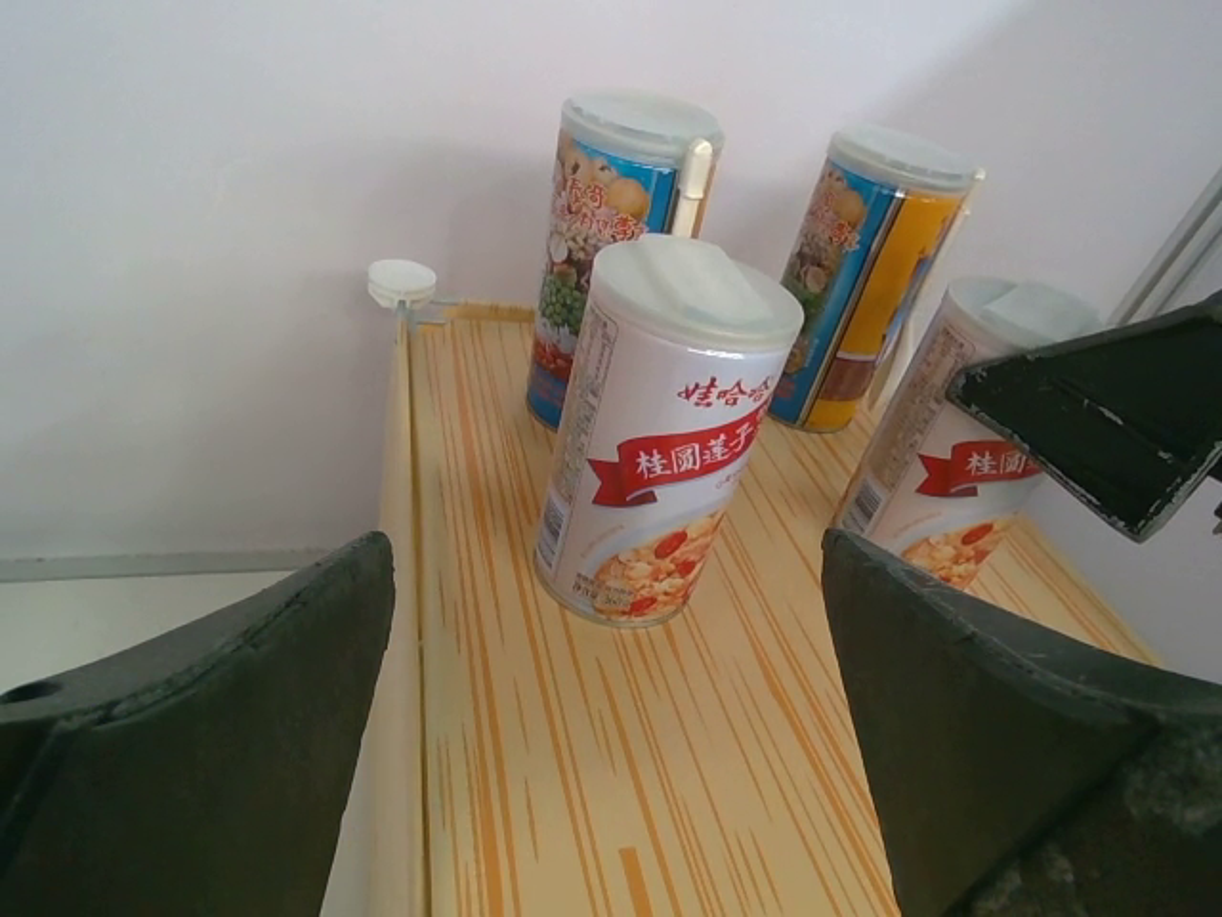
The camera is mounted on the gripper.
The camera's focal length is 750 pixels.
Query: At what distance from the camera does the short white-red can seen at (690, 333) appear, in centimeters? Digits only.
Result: 20.3
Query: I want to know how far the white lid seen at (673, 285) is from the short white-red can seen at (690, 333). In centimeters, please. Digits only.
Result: 2.1
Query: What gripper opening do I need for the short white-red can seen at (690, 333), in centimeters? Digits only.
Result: 6.1
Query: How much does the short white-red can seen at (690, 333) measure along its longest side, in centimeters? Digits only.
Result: 13.4
